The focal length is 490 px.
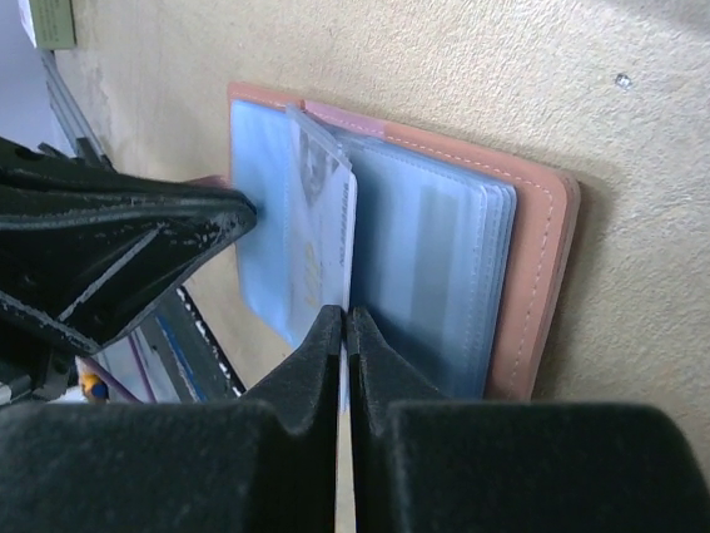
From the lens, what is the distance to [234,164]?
202 mm

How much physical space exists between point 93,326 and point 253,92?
109 millimetres

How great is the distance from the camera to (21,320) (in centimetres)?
16.7

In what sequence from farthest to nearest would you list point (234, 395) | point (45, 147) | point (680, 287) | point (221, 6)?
point (45, 147) → point (234, 395) → point (221, 6) → point (680, 287)

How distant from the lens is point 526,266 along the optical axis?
10.3 cm

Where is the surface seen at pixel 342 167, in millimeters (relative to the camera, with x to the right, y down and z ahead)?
(-3, -26, 130)

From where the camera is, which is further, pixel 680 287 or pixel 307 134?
pixel 307 134

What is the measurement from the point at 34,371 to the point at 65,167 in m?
0.075

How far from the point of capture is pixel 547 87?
3.75 inches

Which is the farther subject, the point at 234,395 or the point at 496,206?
the point at 234,395

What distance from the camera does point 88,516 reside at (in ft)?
0.098

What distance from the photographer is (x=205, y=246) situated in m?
0.191

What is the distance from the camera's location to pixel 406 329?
0.433 ft

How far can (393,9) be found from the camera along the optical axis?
4.84 inches

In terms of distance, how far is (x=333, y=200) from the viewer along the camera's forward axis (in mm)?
139

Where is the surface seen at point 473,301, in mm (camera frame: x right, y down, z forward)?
(27, 8, 111)

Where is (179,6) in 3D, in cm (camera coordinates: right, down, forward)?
(-8.5, -12.5, 23.3)

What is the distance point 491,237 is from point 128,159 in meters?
0.368

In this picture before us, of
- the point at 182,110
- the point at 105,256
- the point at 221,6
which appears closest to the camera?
the point at 105,256

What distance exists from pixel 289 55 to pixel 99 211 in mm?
83

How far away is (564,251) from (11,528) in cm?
9.4

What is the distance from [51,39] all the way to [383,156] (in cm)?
45.9

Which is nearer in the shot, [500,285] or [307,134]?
[500,285]
